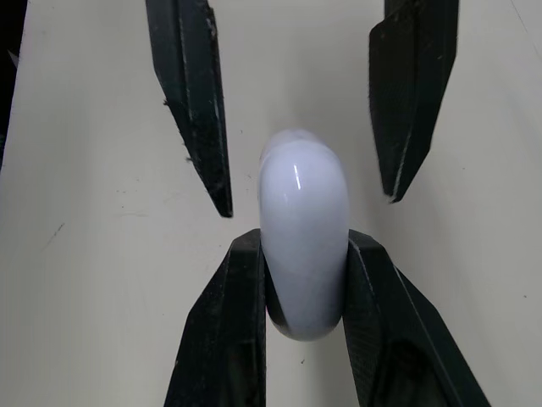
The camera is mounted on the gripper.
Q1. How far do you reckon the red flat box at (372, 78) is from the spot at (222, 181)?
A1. no red flat box in view

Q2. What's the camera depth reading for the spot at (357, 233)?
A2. around 8.5 cm

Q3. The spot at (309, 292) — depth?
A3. around 7.2 cm

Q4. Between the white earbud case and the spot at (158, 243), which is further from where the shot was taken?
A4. the spot at (158, 243)

